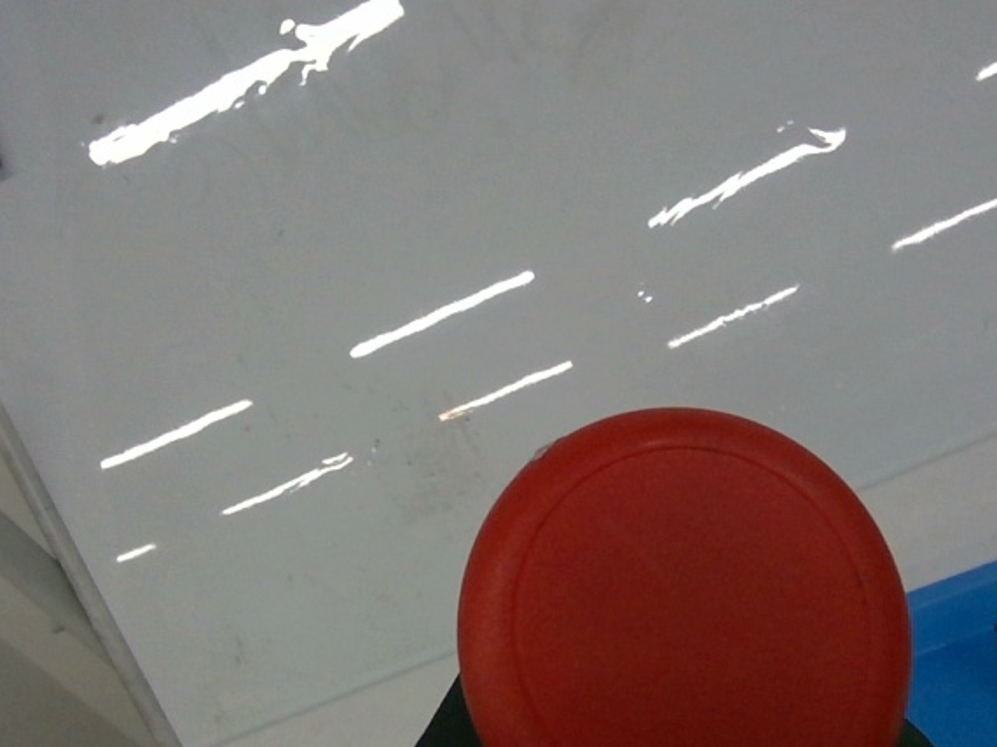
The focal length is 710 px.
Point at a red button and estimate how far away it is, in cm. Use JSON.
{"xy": [687, 629], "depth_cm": 5.8}
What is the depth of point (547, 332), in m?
0.56
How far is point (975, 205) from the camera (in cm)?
53.5
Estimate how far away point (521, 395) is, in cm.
57.0
